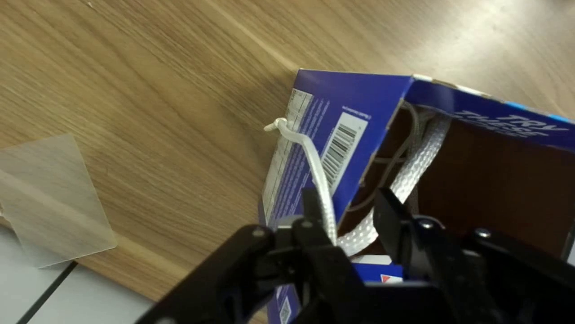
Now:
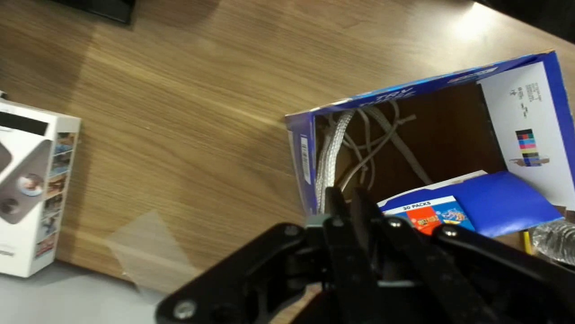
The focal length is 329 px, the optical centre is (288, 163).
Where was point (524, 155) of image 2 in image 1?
out of view
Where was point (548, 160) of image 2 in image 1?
out of view
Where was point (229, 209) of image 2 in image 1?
[186, 163]
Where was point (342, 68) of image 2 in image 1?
[401, 15]
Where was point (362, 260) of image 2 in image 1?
on the gripper
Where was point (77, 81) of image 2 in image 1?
out of view
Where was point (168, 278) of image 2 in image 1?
[70, 237]
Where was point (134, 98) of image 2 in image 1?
out of view
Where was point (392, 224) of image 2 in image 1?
on the gripper
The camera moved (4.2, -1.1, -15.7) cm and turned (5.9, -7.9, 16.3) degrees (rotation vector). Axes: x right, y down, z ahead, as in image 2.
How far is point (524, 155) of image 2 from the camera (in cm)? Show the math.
In image 1: out of view, so can't triangulate
Estimated depth: about 34.0 cm
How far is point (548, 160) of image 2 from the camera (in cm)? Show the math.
In image 1: out of view, so can't triangulate
Estimated depth: about 32.0 cm
